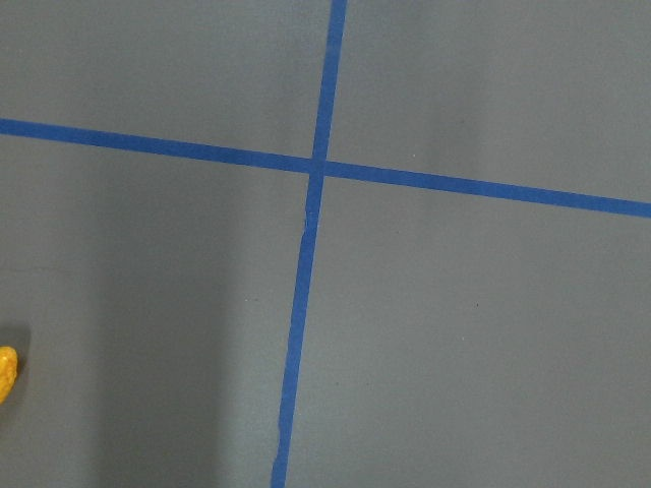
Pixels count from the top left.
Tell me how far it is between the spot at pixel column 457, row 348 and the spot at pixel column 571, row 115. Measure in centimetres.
18.1
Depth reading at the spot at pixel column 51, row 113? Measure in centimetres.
30.9
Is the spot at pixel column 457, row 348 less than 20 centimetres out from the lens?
No
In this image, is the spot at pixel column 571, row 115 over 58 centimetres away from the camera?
No
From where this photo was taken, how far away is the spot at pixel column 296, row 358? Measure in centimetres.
32.8
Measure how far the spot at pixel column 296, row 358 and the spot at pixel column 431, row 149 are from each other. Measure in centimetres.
17.2
